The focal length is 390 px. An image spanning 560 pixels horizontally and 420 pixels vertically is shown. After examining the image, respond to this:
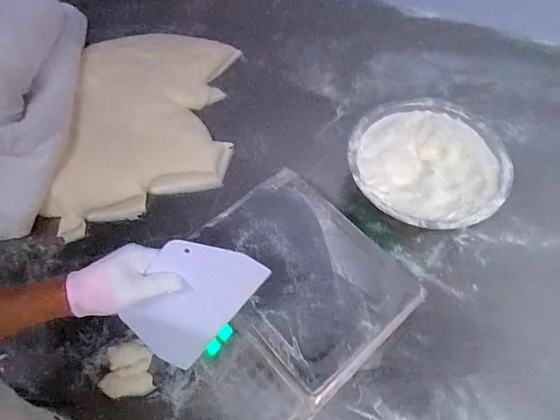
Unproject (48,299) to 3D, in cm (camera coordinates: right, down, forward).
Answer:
(-26.7, 10.3, 45.3)

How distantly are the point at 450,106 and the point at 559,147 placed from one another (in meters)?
0.288

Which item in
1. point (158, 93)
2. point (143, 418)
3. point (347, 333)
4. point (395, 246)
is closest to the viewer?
point (347, 333)

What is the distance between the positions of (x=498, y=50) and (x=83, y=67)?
1023 millimetres

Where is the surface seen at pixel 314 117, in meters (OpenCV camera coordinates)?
(0.082, -0.221, 0.943)

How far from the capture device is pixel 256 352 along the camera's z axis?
1.856ft

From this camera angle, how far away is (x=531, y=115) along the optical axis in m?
0.884

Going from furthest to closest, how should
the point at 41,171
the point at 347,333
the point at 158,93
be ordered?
1. the point at 158,93
2. the point at 41,171
3. the point at 347,333

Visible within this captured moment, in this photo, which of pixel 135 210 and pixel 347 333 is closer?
pixel 347 333

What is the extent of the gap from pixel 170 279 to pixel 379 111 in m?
0.527

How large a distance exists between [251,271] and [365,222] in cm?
33.6

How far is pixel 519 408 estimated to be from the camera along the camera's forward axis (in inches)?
23.54

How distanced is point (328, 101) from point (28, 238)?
706 millimetres

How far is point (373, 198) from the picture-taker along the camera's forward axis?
26.90 inches

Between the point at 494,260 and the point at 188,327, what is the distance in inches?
21.71

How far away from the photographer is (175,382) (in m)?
0.631

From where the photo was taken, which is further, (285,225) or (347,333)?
(285,225)

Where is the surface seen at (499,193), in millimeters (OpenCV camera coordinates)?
(382, -29, 684)

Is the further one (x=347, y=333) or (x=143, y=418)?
(x=143, y=418)

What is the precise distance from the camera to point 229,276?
0.484m

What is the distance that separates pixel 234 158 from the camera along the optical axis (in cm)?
84.6

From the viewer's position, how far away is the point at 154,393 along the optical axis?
0.628 meters

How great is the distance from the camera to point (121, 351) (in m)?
0.626
